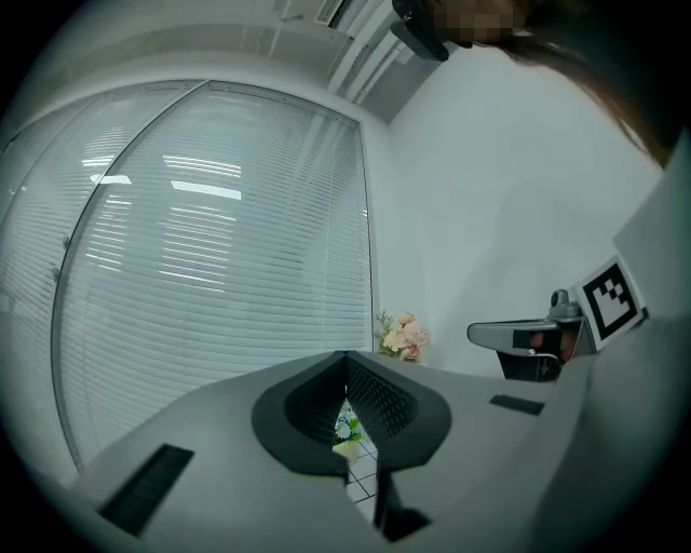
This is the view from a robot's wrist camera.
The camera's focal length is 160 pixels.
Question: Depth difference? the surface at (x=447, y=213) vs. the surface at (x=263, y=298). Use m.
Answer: That's about 0.209 meters.

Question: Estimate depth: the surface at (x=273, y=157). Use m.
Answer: 0.533 meters or so.

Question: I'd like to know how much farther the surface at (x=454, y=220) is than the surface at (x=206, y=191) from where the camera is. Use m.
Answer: Looks like 0.205 meters.

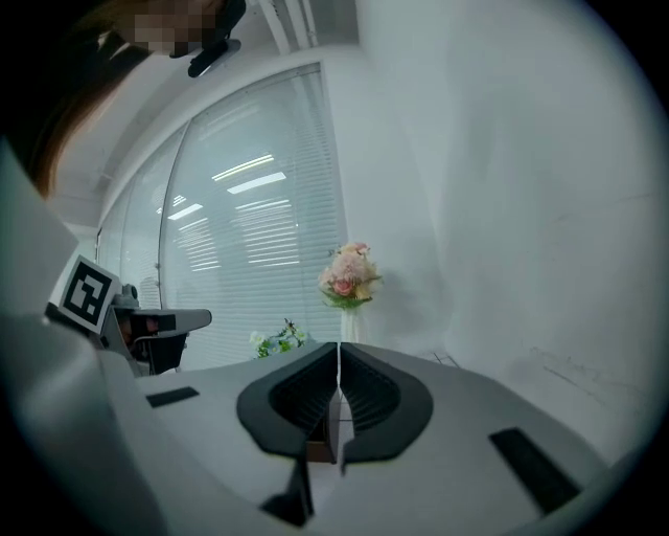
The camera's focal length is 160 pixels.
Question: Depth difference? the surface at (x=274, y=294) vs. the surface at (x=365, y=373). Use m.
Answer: That's about 0.483 meters.

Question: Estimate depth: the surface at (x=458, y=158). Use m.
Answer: 0.264 meters or so.

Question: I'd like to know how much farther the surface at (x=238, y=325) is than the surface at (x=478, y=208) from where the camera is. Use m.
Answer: Looks like 0.325 meters.

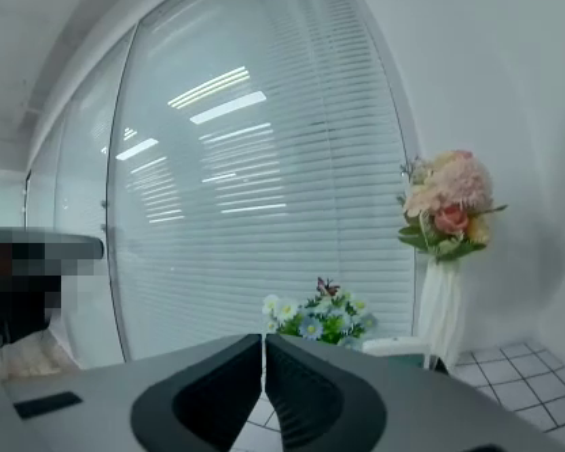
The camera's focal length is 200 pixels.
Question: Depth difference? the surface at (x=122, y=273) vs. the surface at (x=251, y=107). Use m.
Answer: That's about 0.184 meters.

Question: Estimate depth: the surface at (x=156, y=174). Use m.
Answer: 0.628 meters or so.

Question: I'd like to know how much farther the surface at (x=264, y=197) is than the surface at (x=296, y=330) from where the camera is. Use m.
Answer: Looks like 0.221 meters.

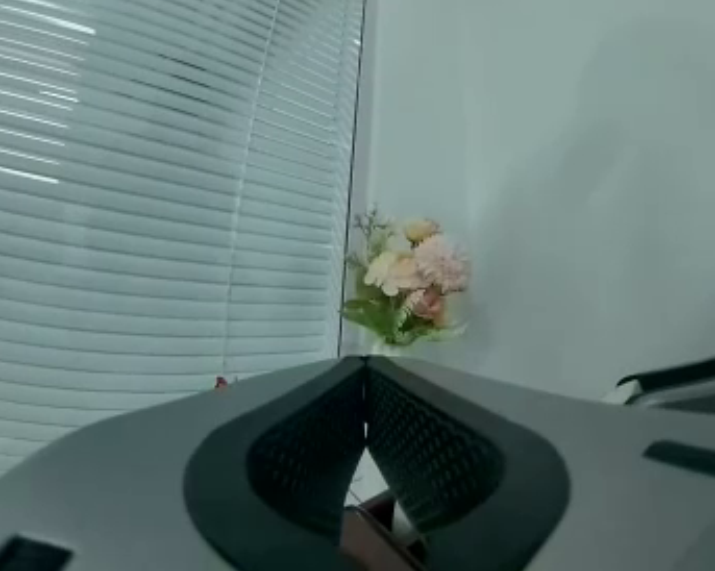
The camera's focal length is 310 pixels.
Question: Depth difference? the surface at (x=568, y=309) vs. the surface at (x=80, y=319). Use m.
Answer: That's about 0.184 meters.

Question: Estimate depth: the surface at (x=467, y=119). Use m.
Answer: 0.604 meters or so.

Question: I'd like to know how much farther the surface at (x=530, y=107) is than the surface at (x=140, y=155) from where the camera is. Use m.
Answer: Looks like 0.188 meters.

